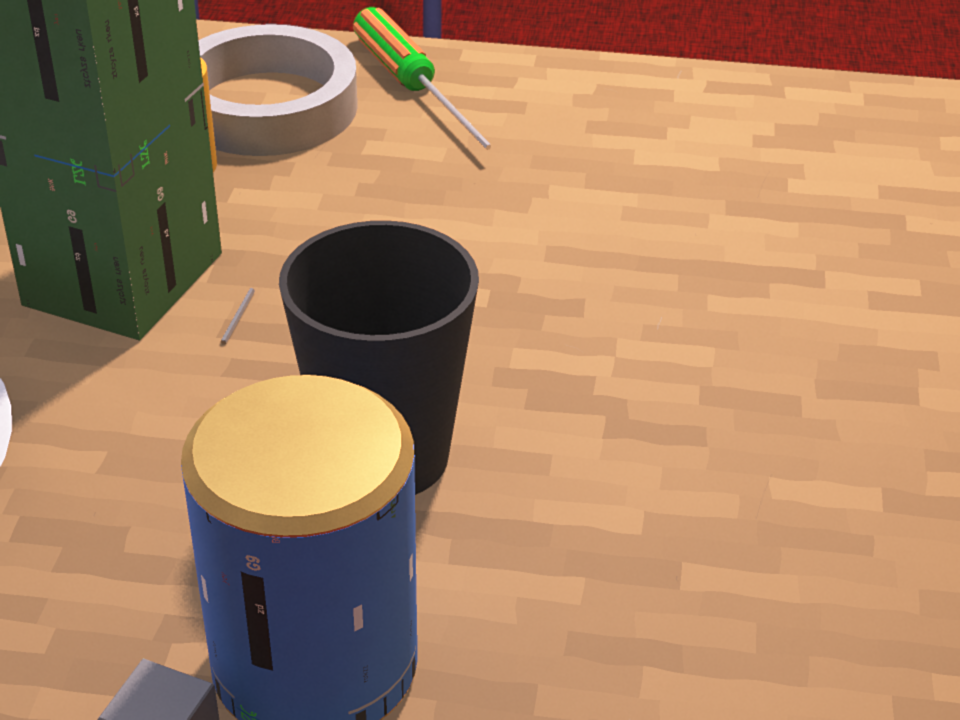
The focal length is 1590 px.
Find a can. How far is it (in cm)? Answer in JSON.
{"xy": [305, 549], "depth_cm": 48.4}
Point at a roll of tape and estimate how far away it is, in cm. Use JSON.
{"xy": [286, 118], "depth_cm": 82.5}
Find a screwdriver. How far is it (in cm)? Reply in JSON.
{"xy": [403, 59], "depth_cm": 88.0}
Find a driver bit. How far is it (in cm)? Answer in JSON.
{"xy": [237, 316], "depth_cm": 72.7}
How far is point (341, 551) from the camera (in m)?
0.489
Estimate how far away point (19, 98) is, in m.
0.654
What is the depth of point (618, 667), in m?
0.577
